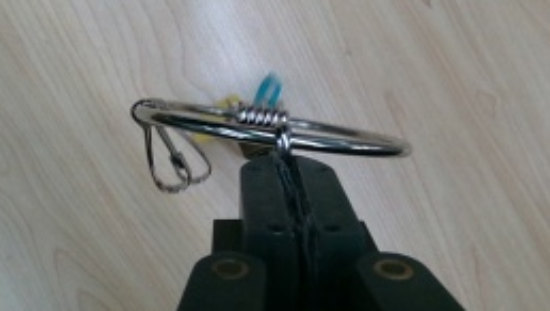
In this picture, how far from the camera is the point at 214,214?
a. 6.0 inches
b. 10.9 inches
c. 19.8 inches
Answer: b
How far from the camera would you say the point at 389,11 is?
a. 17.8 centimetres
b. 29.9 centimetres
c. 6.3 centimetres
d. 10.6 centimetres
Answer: b
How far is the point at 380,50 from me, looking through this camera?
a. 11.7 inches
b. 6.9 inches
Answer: a
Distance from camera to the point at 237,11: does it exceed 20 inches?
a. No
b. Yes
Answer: a
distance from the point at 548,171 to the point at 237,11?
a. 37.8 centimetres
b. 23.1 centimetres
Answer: b
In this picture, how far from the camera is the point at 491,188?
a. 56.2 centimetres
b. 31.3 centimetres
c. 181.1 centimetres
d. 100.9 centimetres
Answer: b
